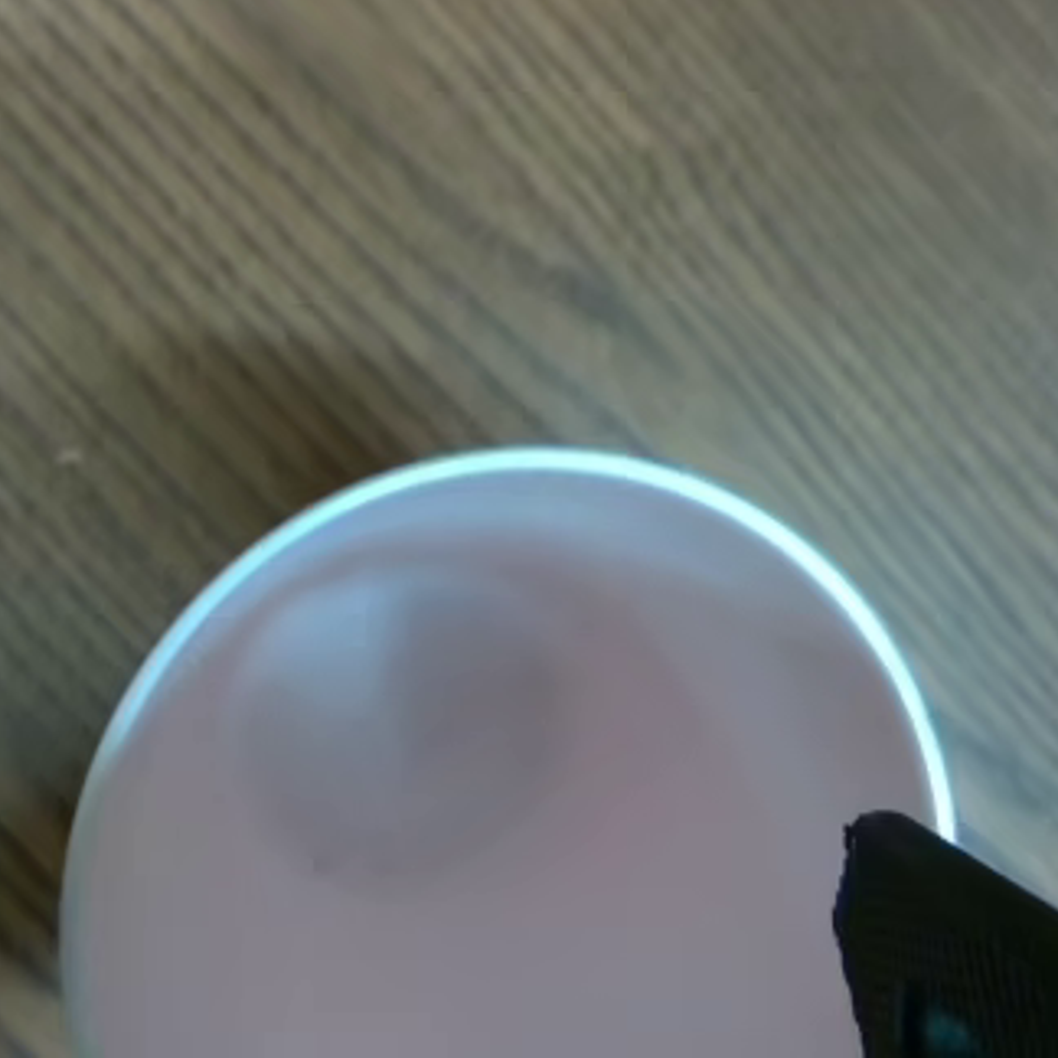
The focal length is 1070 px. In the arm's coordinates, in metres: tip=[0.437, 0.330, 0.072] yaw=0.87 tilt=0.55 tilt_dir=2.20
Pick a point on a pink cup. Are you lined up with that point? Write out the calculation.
Pink cup: at (497, 765)
Spot straight below the gripper: (350, 723)
Error right in the picture ≈ 0.023 m
Error up in the picture ≈ -0.007 m
Picture right, in the arm's axes = (cos(yaw), sin(yaw)) = (cos(0.87), sin(0.87)) = (0.645, 0.764)
Picture up, in the arm's axes = (-sin(yaw), cos(yaw)) = (-0.764, 0.645)
Move = error right × picture right + error up × picture up = 0.023 × (0.645, 0.764) + (-0.007) × (-0.764, 0.645) = (0.020, 0.013) m
New position = tip + move = (0.437, 0.330) + (0.020, 0.013) = (0.457, 0.343) m
Length of the move = √(0.020² + 0.013²) = 0.024 m
Lined up (within 0.02 m)? 0.024 ≥ 0.02, so no
